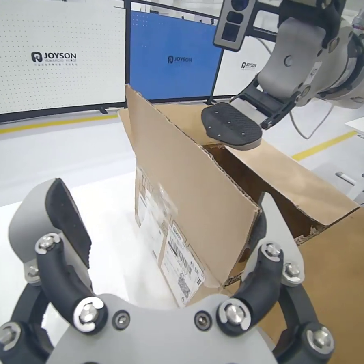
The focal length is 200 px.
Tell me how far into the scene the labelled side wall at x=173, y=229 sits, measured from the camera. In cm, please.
24.8 cm
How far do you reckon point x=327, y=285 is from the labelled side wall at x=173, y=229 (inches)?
6.6 in
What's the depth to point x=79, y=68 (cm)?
190.8 cm
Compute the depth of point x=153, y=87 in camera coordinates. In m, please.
2.560 m
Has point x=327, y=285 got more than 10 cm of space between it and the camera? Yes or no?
yes
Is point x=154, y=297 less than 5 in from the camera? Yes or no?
no
